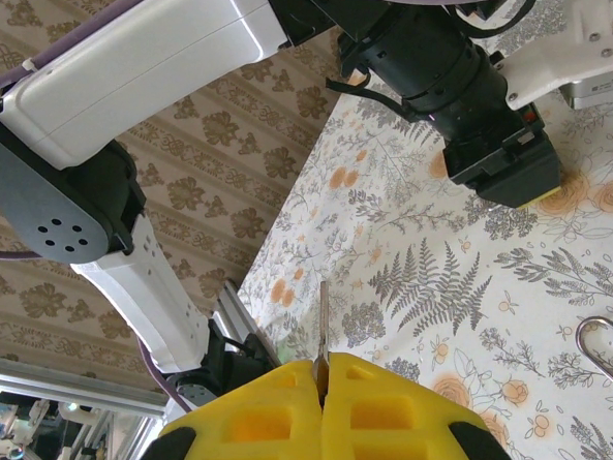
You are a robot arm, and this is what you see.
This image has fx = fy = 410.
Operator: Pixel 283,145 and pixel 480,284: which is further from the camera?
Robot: pixel 283,145
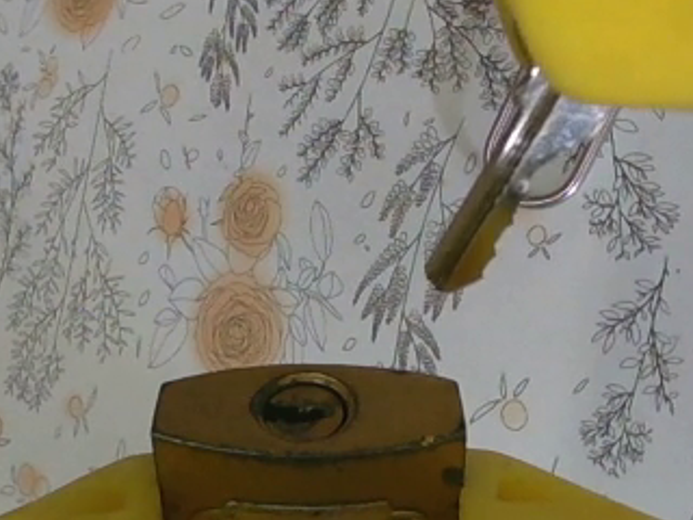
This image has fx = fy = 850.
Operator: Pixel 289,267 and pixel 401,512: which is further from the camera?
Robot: pixel 289,267
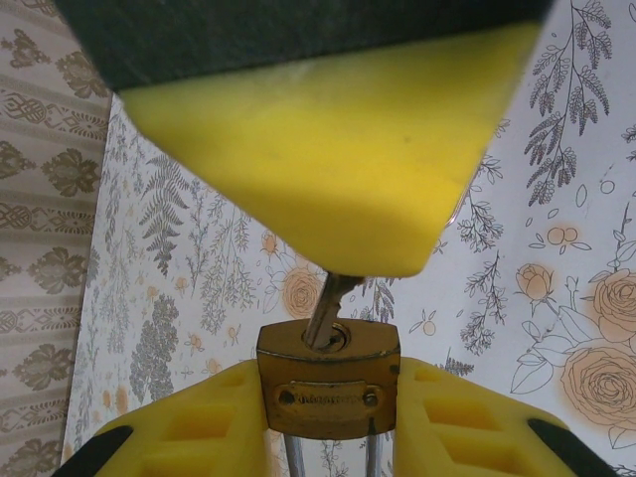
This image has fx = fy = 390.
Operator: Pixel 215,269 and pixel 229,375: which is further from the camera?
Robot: pixel 215,269
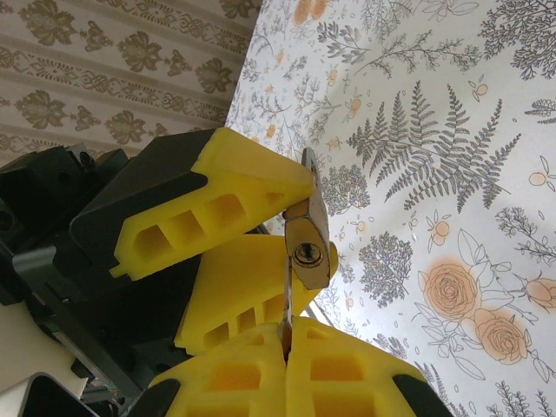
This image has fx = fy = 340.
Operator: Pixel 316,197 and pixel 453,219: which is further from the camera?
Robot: pixel 453,219
